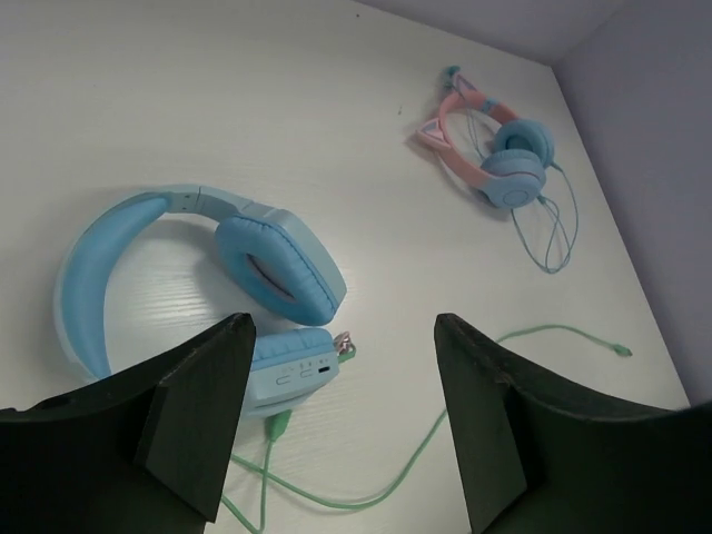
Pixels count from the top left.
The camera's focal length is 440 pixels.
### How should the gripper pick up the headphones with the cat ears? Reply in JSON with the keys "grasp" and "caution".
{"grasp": "Hold gently by the headband", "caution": "Avoid pulling or snagging the attached cord"}

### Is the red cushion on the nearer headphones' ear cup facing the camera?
The nearer headphones have no red cushion; their ear cushions are light blue.

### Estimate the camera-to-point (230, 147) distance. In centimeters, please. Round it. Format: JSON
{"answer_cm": 44}

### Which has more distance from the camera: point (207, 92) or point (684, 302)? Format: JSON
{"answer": "point (684, 302)"}

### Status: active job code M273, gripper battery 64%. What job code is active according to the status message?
The active job code is M273.

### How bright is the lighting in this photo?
Fairly dim

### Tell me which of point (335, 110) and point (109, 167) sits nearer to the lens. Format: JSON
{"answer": "point (109, 167)"}

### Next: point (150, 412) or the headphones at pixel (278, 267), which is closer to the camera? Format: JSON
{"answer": "point (150, 412)"}

